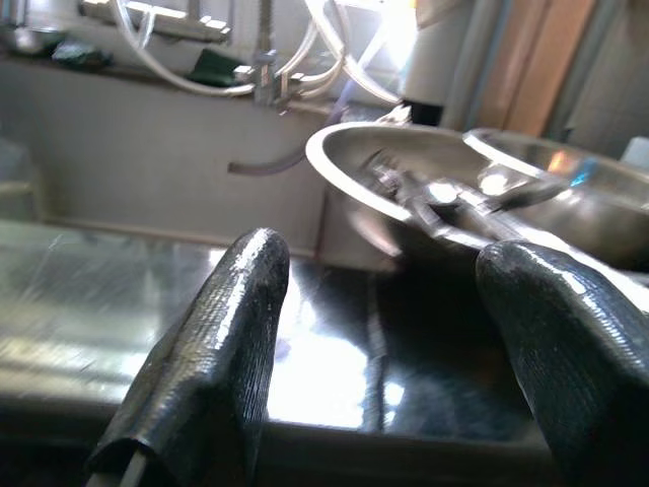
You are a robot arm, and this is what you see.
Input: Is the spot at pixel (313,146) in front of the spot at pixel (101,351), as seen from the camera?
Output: nope
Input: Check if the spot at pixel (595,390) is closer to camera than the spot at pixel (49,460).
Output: yep
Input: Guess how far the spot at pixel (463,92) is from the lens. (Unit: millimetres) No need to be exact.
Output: about 382 millimetres
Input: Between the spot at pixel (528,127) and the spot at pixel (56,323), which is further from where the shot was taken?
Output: the spot at pixel (528,127)
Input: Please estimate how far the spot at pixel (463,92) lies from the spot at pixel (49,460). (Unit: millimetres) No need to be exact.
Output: about 394 millimetres
